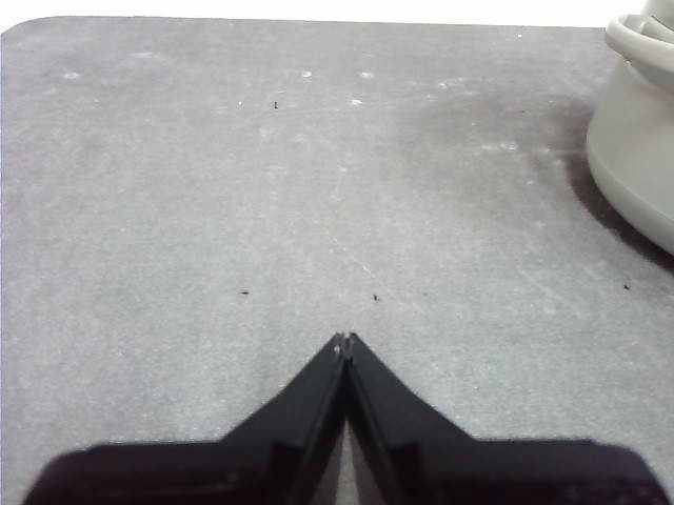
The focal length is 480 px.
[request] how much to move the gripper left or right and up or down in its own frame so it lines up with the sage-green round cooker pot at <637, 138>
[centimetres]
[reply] right: 17.0 cm, then up: 3.6 cm
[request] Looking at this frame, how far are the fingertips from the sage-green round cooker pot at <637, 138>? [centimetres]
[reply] 25.1 cm
